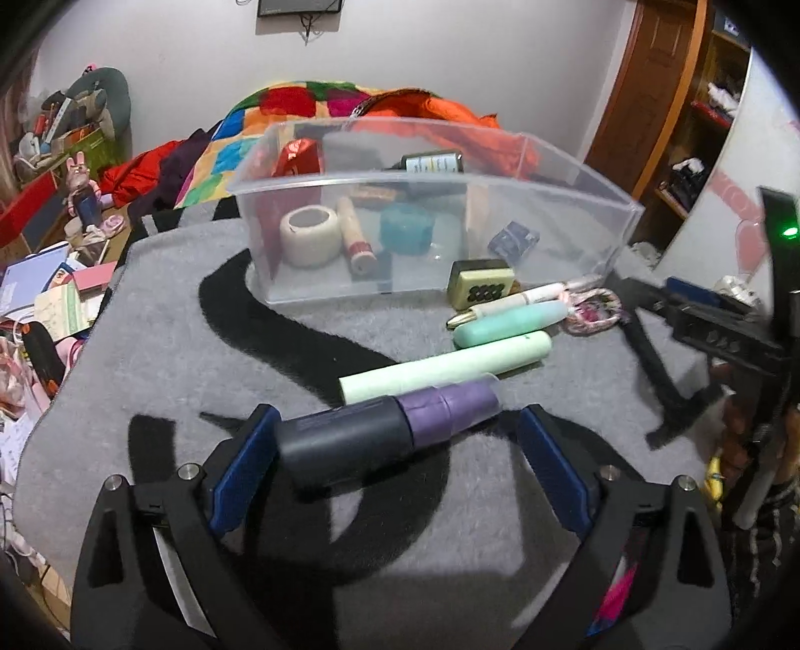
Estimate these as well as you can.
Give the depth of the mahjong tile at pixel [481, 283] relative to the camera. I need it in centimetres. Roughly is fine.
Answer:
16 cm.
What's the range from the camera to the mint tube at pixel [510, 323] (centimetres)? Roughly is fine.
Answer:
Approximately 15 cm.
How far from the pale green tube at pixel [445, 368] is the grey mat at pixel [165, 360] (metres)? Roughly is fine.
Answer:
Estimated: 0.14 m.
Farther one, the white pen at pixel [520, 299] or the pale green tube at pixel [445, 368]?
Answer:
The white pen is further away.
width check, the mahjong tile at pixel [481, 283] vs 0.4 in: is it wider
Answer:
yes
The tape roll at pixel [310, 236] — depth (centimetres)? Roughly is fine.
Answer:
I'd say 14 cm.
